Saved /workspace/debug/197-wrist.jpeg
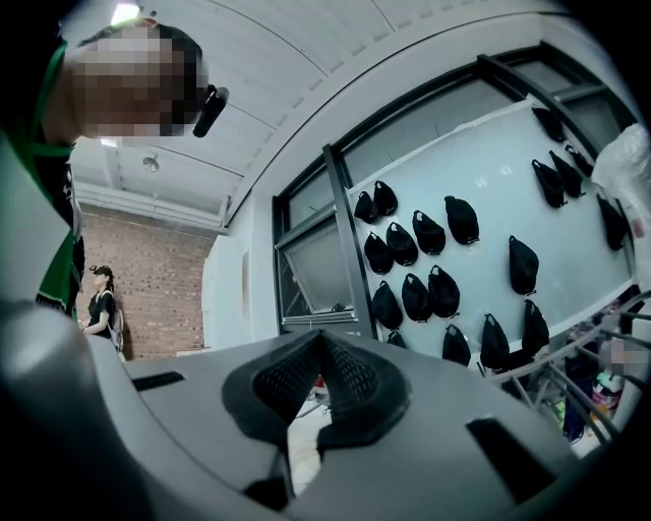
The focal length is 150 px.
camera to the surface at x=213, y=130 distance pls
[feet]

3.7

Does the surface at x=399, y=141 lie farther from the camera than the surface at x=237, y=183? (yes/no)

no

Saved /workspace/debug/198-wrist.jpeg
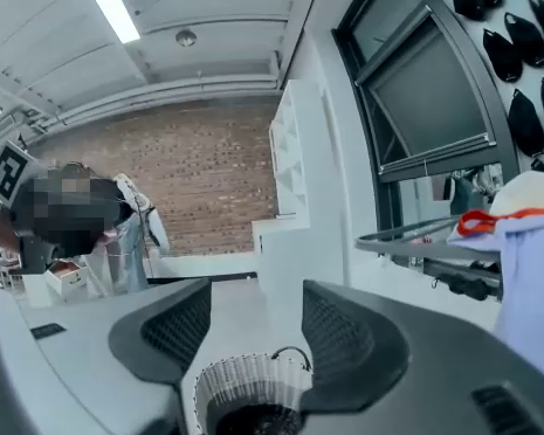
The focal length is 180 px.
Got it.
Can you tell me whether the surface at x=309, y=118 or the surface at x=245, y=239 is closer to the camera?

surface at x=309, y=118

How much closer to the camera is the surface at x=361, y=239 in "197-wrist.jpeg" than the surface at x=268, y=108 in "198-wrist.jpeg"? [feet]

4.0

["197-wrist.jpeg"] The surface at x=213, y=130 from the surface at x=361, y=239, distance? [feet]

6.1

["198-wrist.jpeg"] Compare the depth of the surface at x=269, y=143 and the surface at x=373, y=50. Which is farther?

surface at x=269, y=143

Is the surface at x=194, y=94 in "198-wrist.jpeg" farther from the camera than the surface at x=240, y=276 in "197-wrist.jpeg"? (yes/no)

yes

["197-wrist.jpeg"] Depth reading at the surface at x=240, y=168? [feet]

5.6

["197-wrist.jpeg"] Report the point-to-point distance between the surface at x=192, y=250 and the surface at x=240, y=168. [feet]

4.6

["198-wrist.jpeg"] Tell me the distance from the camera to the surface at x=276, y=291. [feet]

4.0

